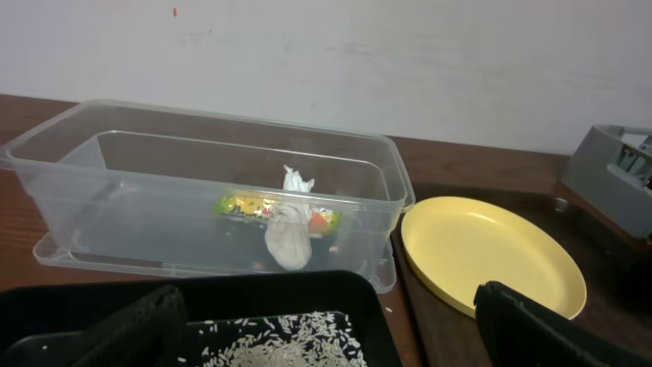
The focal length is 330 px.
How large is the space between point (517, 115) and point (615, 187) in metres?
0.207

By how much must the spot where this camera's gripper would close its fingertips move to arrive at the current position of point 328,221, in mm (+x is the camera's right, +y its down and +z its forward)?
(1, -4, 171)

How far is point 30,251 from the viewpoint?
29.6 cm

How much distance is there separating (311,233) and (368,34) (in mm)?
394

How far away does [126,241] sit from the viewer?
0.930 feet

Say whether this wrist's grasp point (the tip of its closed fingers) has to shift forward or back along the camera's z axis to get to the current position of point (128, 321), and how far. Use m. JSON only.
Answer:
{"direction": "back", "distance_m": 0.025}

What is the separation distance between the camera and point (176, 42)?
532mm

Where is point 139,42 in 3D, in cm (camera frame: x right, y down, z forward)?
(-30.6, -23.0, 53.1)

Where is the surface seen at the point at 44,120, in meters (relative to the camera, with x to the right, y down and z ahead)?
(-0.438, -0.098, 0.505)

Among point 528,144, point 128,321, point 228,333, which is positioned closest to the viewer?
point 128,321

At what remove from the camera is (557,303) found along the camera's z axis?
31.2cm

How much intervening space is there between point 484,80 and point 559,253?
0.345 metres

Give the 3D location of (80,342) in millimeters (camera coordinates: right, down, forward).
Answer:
(-46, 29, 61)

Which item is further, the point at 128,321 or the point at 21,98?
the point at 21,98

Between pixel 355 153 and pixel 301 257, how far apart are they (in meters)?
0.138

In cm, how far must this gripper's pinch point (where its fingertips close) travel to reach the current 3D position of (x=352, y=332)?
19.2

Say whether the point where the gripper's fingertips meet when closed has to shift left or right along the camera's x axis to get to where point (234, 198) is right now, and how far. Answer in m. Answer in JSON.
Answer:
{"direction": "left", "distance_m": 0.070}

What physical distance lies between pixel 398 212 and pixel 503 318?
0.176 meters

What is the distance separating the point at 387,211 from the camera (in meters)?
0.256

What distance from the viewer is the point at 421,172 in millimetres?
519

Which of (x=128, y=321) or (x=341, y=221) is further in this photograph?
(x=341, y=221)

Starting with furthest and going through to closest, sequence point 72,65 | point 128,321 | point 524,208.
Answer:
1. point 72,65
2. point 524,208
3. point 128,321

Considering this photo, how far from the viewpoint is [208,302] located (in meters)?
0.251

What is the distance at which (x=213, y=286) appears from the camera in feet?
0.809

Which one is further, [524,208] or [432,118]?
[432,118]

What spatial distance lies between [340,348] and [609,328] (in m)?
0.256

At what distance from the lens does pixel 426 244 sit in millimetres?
366
